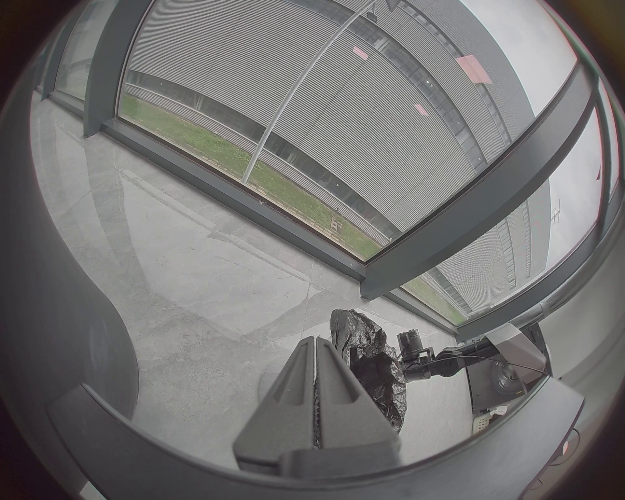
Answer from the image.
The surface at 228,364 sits 31 centimeters from the camera.
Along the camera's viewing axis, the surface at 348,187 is 56 centimeters out.
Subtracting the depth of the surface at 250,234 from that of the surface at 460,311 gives 53 centimeters.
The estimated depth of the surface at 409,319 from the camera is 88 centimeters.
